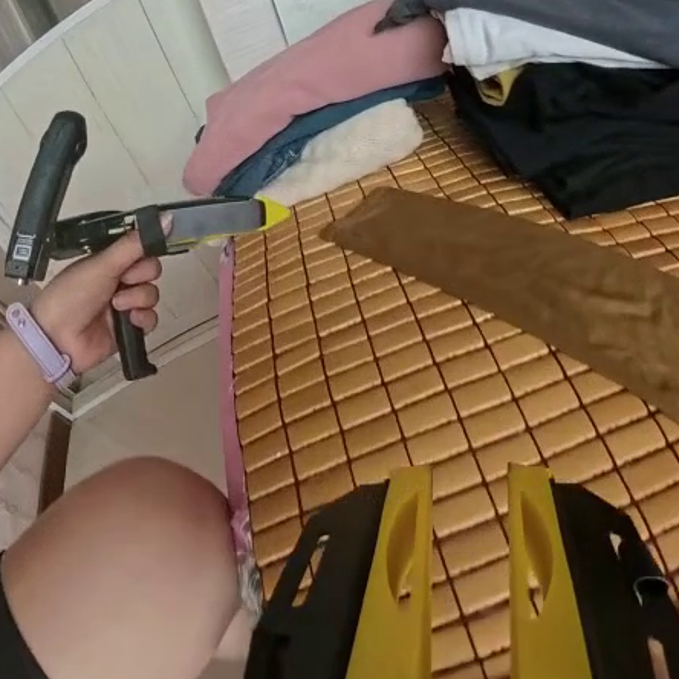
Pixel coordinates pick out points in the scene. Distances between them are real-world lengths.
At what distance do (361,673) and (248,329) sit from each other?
1.120 ft

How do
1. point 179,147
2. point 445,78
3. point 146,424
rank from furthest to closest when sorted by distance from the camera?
point 146,424
point 179,147
point 445,78

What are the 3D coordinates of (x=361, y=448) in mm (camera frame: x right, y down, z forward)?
(13, 67, 262)

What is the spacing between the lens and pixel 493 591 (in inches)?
7.04

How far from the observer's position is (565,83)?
343 mm

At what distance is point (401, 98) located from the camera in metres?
0.48

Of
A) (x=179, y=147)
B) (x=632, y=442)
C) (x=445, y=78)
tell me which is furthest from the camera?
(x=179, y=147)

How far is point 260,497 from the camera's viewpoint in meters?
0.27

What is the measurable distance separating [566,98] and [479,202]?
5.32 inches

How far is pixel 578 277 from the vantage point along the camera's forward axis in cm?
29.2

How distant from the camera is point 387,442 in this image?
25.8 cm

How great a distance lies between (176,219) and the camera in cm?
31.1

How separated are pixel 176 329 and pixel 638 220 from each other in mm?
1211

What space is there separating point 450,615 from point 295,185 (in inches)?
18.82

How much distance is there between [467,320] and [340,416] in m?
0.11

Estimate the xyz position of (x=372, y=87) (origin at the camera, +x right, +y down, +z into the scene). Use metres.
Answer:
(0.019, -0.281, 0.455)

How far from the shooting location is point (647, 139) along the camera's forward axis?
13.30 inches

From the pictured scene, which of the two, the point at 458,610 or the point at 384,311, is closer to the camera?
the point at 458,610

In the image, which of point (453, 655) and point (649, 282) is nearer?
point (453, 655)

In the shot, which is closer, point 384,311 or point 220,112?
point 384,311

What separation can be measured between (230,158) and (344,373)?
1.147 ft

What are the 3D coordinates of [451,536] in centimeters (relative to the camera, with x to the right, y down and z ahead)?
(5.7, 10.4, 20.6)

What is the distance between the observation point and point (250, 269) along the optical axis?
0.44m
